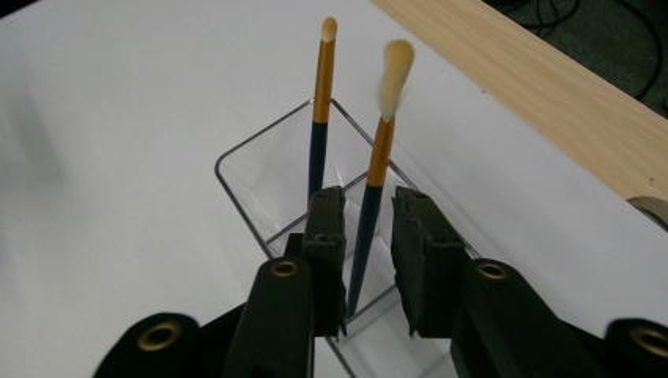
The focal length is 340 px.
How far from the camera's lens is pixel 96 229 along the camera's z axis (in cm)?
26.1

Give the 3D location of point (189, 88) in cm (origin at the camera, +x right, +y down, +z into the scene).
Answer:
(-13.2, -9.2, 31.2)

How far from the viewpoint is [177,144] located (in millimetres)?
286

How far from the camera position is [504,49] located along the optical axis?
326 mm

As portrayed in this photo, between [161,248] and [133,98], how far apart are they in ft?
0.514

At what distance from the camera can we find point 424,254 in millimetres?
73

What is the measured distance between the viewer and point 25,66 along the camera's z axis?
0.348m

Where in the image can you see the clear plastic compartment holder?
(260, 181)

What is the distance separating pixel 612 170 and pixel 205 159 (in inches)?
12.69

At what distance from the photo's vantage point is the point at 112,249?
252 mm

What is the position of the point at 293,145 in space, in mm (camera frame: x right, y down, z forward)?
(-21, -22, 176)

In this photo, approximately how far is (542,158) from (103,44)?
0.423 m

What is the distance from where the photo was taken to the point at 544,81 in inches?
12.14

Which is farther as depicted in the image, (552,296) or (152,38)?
(152,38)

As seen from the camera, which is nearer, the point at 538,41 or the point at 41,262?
the point at 41,262

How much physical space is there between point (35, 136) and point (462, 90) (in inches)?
14.98

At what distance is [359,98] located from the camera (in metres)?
0.283

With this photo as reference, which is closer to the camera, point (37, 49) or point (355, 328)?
point (355, 328)
